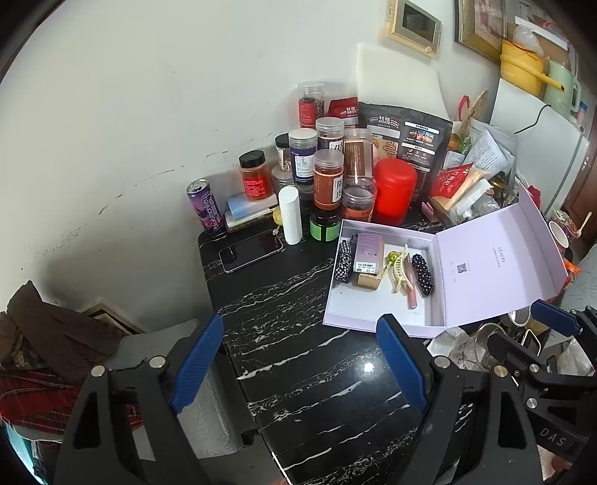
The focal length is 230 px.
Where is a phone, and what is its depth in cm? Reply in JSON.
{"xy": [264, 244], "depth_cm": 52.6}
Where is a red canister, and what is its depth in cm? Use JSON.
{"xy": [394, 175], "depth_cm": 43.3}
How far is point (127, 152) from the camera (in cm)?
35.2
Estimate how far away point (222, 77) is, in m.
0.342
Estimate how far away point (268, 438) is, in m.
0.282
